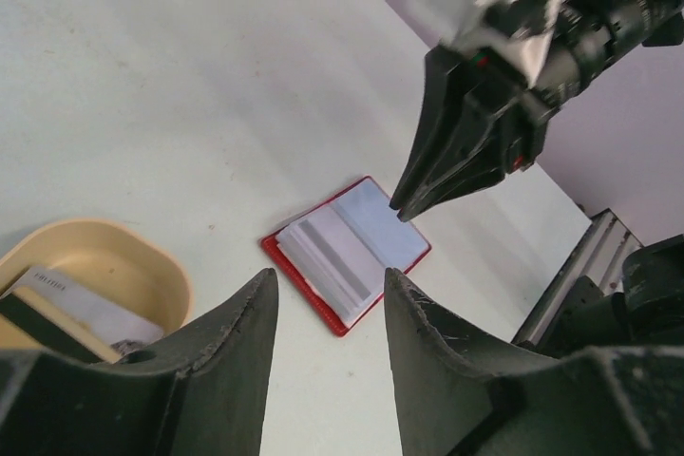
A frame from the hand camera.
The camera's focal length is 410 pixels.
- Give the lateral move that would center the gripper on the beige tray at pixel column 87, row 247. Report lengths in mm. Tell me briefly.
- 160 mm left to line up with the beige tray.
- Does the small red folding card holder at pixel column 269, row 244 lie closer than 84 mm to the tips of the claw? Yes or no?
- no
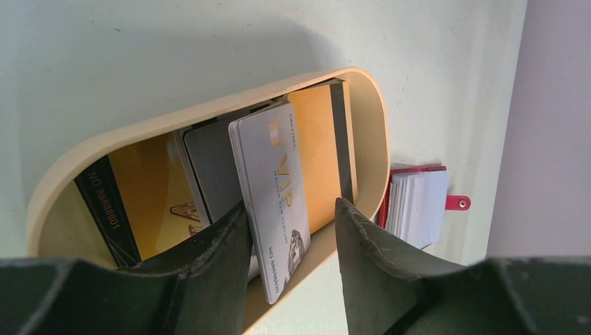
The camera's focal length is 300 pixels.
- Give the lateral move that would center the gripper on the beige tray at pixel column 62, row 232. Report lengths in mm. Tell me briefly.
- 90 mm left to line up with the beige tray.
